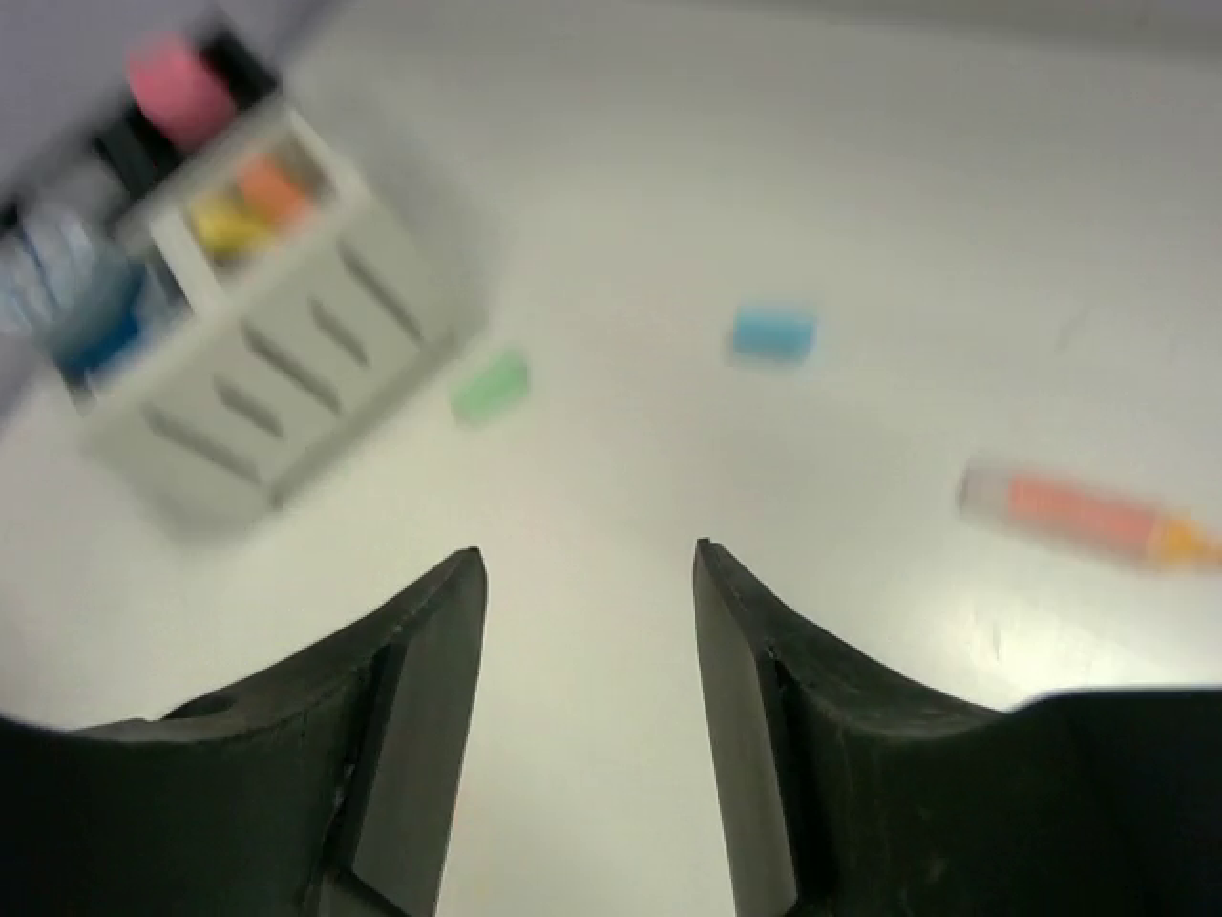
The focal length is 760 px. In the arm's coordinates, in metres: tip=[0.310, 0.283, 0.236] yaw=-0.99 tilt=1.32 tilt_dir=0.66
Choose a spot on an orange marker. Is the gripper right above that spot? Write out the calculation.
Orange marker: pixel (1138, 533)
Spot straight below the gripper: (749, 701)
Offset right in the image ≈ 0.167 m
Offset up in the image ≈ 0.058 m
Image right, in the arm's axes = (cos(yaw), sin(yaw)) = (cos(-0.99), sin(-0.99)) = (0.549, -0.836)
Image up, in the arm's axes = (-sin(yaw), cos(yaw)) = (0.836, 0.549)
Move = offset right * image right + offset up * image up = 0.167 * (0.549, -0.836) + 0.058 * (0.836, 0.549) = (0.140, -0.108) m
Target = tip + move = (0.310, 0.283) + (0.140, -0.108) = (0.450, 0.175) m
Distance to move = sqrt(0.140^2 + (-0.108)^2) = 0.177 m
Lined up (within 0.02 m)? 0.177 >= 0.02, so no
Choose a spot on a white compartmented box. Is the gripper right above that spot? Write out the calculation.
White compartmented box: pixel (287, 342)
Spot straight below the gripper: (749, 701)
Offset right in the image ≈ -0.209 m
Offset up in the image ≈ 0.175 m
Image right, in the arm's axes = (cos(yaw), sin(yaw)) = (cos(-0.99), sin(-0.99)) = (0.549, -0.836)
Image up, in the arm's axes = (-sin(yaw), cos(yaw)) = (0.836, 0.549)
Move = offset right * image right + offset up * image up = -0.209 * (0.549, -0.836) + 0.175 * (0.836, 0.549) = (0.032, 0.271) m
Target = tip + move = (0.310, 0.283) + (0.032, 0.271) = (0.342, 0.554) m
Distance to move = sqrt(0.032^2 + 0.271^2) = 0.273 m
Lined up (within 0.02 m)? 0.273 >= 0.02, so no
